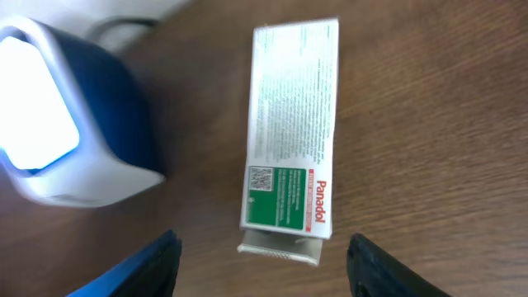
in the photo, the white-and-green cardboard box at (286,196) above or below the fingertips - above
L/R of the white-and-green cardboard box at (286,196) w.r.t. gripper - right
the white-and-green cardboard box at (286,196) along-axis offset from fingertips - 7.5 cm
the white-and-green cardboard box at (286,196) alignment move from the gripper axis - right 1.6 cm and down 3.2 cm
